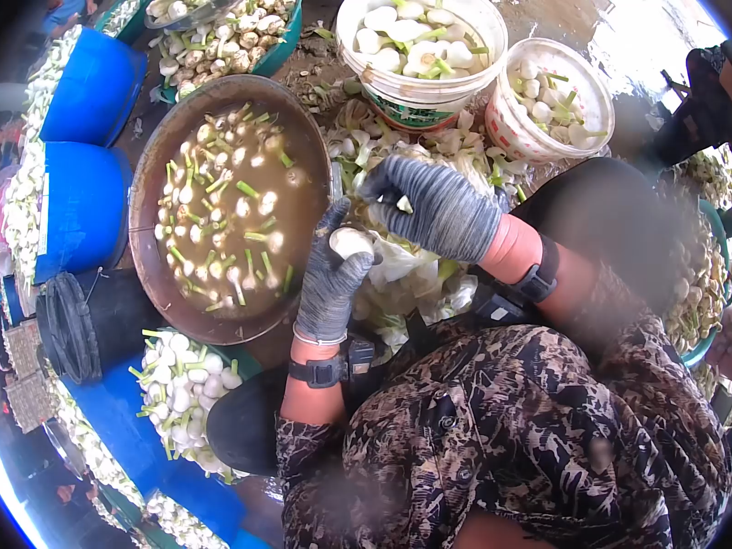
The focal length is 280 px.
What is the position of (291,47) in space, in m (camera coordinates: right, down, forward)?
(-0.213, -0.644, 0.582)

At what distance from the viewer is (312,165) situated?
576 millimetres

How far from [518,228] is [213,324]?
0.688m

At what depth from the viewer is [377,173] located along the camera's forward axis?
0.802 feet

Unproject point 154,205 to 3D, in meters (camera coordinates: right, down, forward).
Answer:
(-0.626, -0.207, 0.639)

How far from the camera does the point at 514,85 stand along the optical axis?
0.453m

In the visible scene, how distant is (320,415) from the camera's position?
30.5cm

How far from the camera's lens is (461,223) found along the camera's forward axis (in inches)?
8.92

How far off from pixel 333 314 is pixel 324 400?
11.4 cm

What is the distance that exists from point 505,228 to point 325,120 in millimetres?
592

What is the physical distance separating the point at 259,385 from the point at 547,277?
1.385ft

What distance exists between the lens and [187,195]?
616 mm

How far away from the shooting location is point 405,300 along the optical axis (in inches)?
21.43

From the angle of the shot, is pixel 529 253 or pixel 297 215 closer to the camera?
pixel 529 253

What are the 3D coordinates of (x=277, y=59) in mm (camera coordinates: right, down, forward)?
(-239, -577, 560)

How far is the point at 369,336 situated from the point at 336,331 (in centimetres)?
38.8

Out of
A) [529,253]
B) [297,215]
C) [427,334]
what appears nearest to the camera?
[529,253]

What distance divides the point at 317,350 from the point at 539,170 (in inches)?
26.48

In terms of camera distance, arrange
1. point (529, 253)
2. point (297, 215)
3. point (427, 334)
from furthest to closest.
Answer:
point (297, 215) → point (427, 334) → point (529, 253)

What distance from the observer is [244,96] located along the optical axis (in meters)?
0.530

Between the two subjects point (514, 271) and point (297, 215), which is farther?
point (297, 215)

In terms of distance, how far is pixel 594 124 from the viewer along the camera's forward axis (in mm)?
390

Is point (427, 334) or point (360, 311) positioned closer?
point (427, 334)
